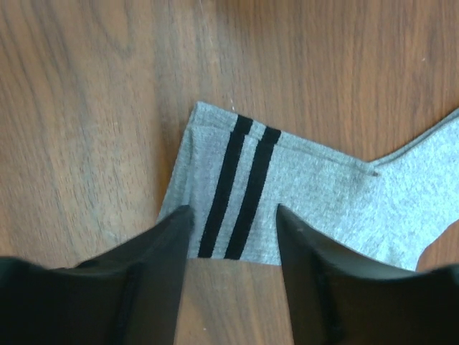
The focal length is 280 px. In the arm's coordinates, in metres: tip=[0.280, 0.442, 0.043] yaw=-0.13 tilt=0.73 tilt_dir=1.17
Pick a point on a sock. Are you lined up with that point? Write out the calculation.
Sock: at (270, 167)
Where the gripper would land, going straight down: (224, 200)
Error right in the picture ≈ 0.029 m
Error up in the picture ≈ 0.019 m
Picture right, in the arm's axes = (cos(yaw), sin(yaw)) = (cos(-0.13), sin(-0.13)) = (0.992, -0.130)
Picture up, in the arm's axes = (-sin(yaw), cos(yaw)) = (0.130, 0.992)
Move = error right * picture right + error up * picture up = 0.029 * (0.992, -0.130) + 0.019 * (0.130, 0.992) = (0.031, 0.015) m
New position = tip + move = (0.280, 0.442) + (0.031, 0.015) = (0.311, 0.457) m
Distance to move = sqrt(0.031^2 + 0.015^2) = 0.034 m
Lined up (within 0.02 m)? 0.034 >= 0.02, so no
